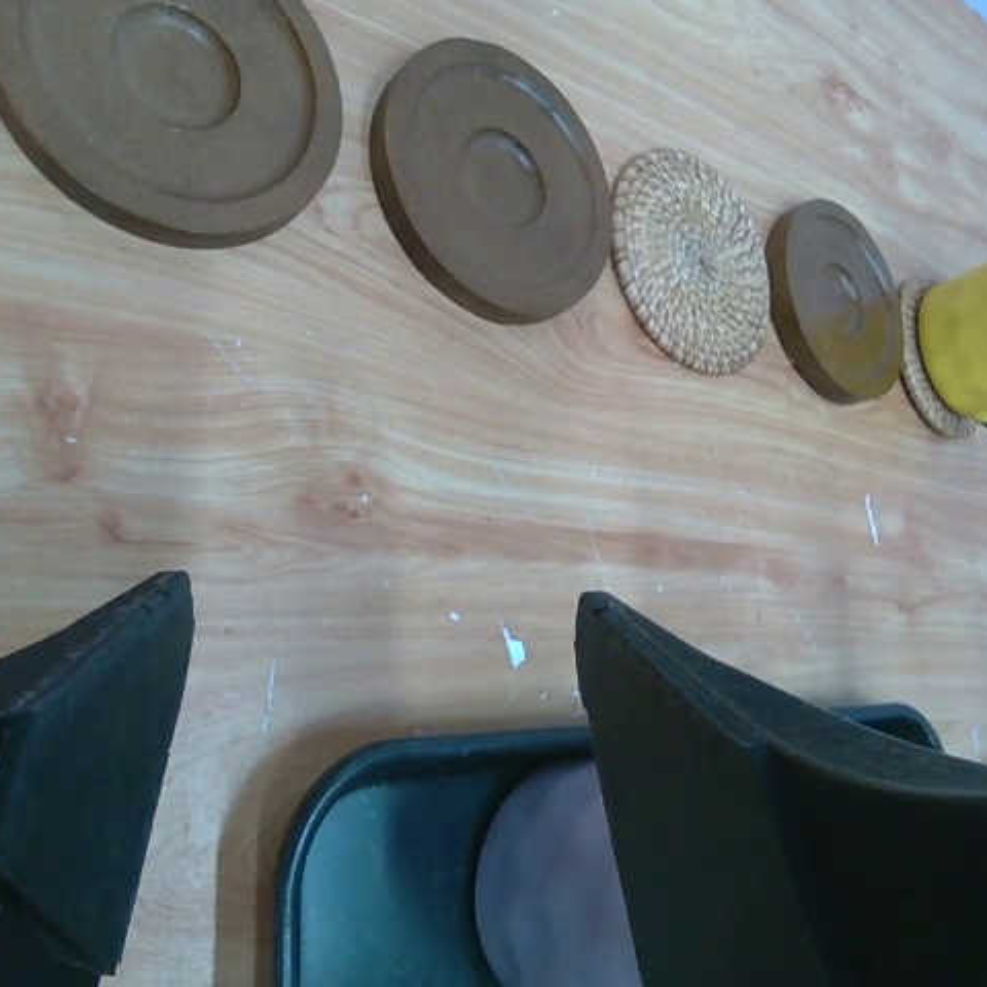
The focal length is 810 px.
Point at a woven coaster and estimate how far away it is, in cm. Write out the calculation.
Location: (689, 258)
Endpoints: (649, 151), (730, 371)
Span in pixels = √((730 − 649)² + (371 − 151)²) = 234 px
True span ≈ 10.6 cm
Depth = focal length × true span / span in pixels = 810 × 10.6 / 234 = 36.7 cm
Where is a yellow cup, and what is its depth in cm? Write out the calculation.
Location: (973, 330)
Endpoints: (973, 272), (973, 416)
Span in pixels = 416 − 272 = 144 px
True span ≈ 8.0 cm
Depth = focal length × true span / span in pixels = 810 × 8.0 / 144 = 45.0 cm
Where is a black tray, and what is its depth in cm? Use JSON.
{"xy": [383, 848], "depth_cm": 24.4}
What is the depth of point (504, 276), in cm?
29.7
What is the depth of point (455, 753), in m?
0.236
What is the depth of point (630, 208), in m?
0.346
